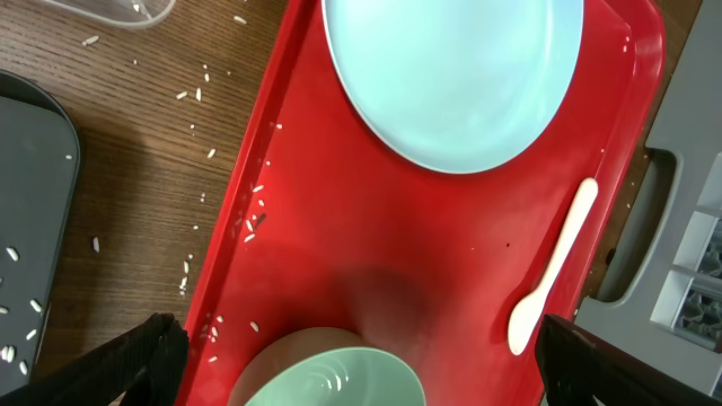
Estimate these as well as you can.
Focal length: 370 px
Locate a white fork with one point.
I can't find the white fork in this picture.

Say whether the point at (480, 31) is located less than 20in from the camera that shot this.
Yes.

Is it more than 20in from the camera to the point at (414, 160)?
No.

